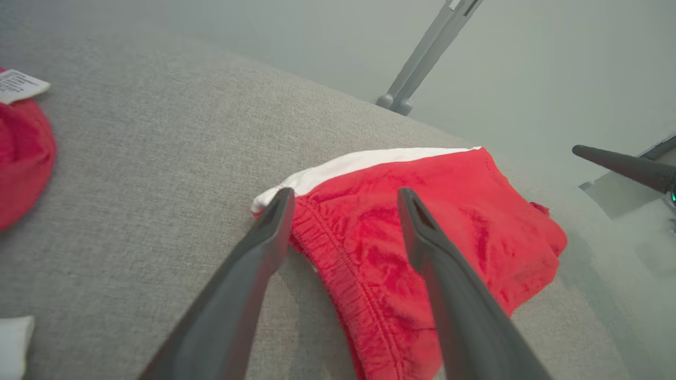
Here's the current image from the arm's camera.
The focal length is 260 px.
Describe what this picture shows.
Two dark gripper fingers are positioned over a red and white piece of cloth on a grey surface, with another red item partly visible at the left edge.
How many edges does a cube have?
Twelve edges
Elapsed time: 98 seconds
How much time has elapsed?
98 seconds have elapsed.
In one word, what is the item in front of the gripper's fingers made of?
Fabric
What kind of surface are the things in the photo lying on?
A grey, fabric-like surface
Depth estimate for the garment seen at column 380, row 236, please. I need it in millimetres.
159 millimetres
